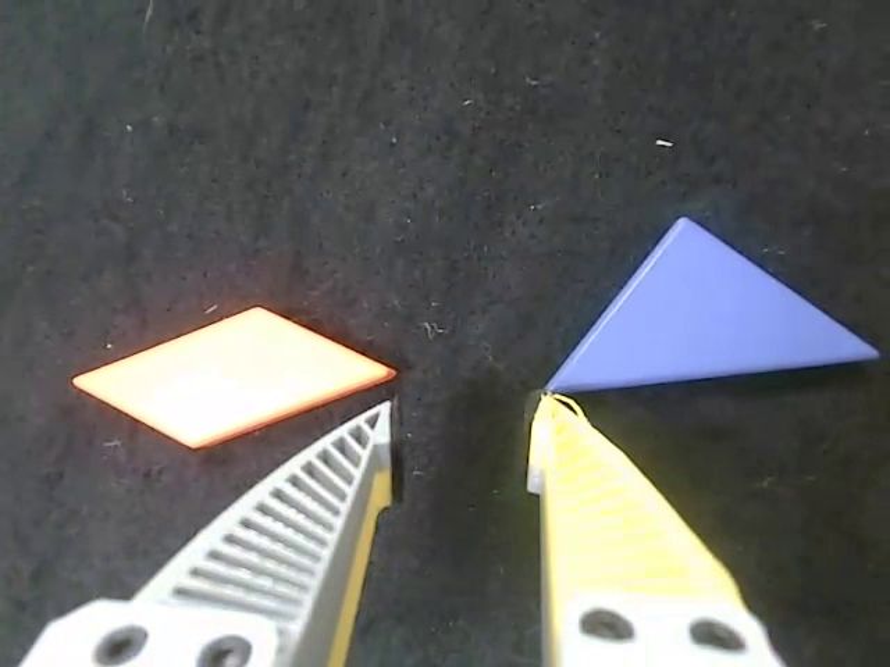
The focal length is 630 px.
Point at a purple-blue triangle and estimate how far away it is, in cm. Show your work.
Pixel: (700, 313)
Edge pixels: (696, 225), (713, 377)
Apparent span = sqrt((713 - 696)^2 + (377 - 225)^2) = 153 px
Real span ≈ 3.2 cm
Distance from the camera = focal length * real span / apparent span = 630 * 3.2 / 153 = 13.2 cm
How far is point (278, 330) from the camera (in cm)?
15.7
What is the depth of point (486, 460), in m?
0.147
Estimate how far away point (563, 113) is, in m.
0.151
